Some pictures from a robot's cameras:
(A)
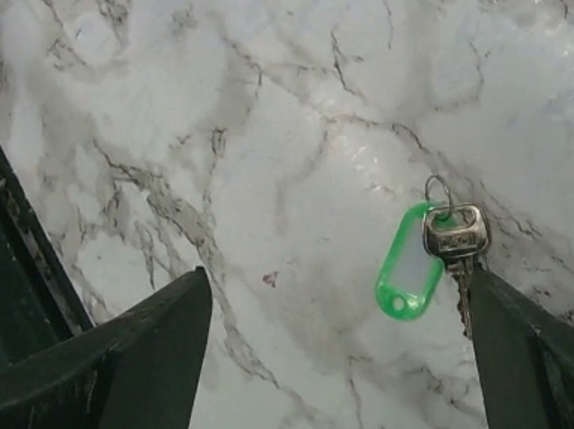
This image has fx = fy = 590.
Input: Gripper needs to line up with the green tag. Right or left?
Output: Right
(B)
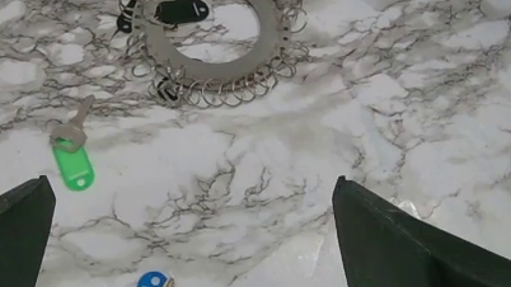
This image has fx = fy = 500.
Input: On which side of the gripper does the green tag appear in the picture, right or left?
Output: Left
